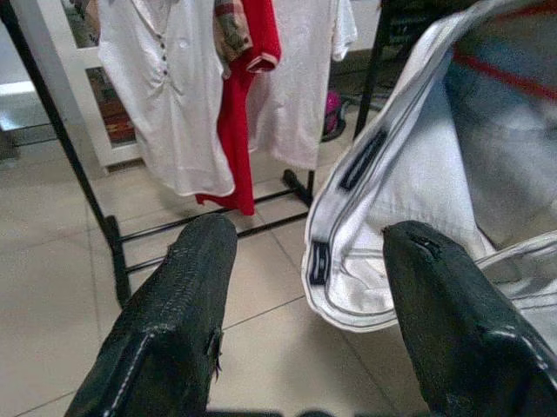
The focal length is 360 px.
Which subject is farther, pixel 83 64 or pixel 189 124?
pixel 83 64

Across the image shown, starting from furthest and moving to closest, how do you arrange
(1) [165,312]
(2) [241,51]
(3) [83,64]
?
(3) [83,64]
(2) [241,51]
(1) [165,312]

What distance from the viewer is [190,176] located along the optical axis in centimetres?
87.8

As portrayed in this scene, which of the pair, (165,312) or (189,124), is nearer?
(165,312)

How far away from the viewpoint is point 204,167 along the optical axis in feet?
2.79

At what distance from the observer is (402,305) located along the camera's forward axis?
8.9cm

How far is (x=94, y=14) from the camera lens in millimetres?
705

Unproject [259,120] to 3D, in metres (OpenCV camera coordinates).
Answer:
(-0.062, -0.242, 0.937)

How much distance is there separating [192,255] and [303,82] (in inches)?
33.11

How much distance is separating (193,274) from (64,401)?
90.7cm

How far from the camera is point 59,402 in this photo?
29.49 inches

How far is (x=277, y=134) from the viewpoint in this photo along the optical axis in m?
0.96

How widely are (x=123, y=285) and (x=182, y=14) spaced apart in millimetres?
689

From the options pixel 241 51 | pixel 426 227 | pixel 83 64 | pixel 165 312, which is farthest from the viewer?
pixel 83 64

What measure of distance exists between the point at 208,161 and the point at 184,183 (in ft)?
0.34

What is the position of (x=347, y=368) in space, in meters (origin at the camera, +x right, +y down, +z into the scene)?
(0.152, 0.372, 0.828)

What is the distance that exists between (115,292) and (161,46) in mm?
653

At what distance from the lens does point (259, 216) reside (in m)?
1.22

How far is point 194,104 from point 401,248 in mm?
733

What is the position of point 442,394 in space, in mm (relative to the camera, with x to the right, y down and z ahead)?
(32, 37, 70)

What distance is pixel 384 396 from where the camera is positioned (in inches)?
30.92

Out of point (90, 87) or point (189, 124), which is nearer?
point (189, 124)

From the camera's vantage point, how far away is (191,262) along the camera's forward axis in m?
0.07
